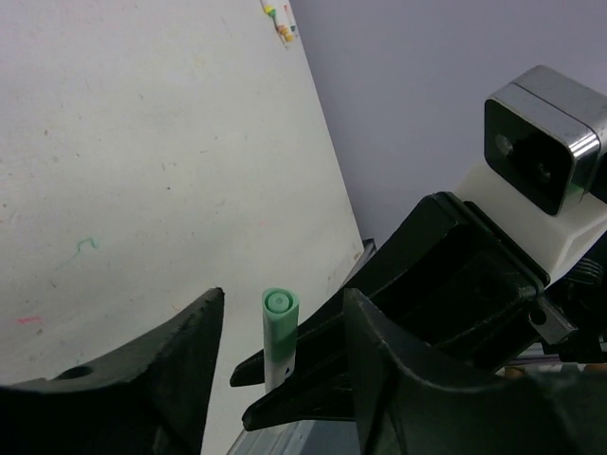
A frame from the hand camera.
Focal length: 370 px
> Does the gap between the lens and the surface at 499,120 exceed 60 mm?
Yes
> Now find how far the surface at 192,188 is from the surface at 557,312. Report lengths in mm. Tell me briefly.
Roughly 322 mm.
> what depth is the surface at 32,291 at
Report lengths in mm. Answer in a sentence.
The depth is 228 mm.
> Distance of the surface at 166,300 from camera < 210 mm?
No
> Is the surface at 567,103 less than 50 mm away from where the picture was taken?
No
